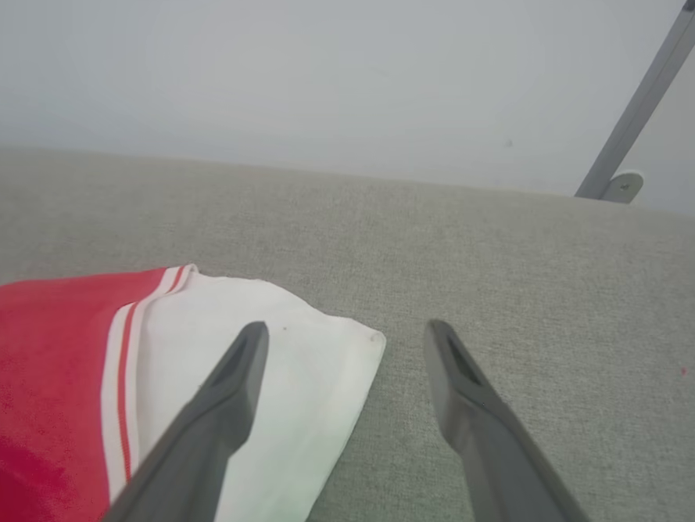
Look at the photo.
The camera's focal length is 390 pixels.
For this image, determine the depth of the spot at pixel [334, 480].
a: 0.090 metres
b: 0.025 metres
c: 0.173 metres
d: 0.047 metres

c

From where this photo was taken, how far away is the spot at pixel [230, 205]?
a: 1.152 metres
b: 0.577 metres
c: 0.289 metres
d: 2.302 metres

c

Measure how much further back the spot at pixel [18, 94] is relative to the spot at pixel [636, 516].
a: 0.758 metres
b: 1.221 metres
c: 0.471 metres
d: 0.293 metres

d

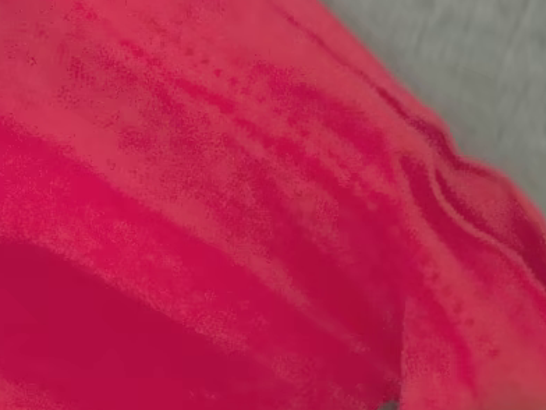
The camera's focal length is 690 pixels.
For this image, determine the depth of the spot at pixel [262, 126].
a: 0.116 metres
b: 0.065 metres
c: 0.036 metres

a

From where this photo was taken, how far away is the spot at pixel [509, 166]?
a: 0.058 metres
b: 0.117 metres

b

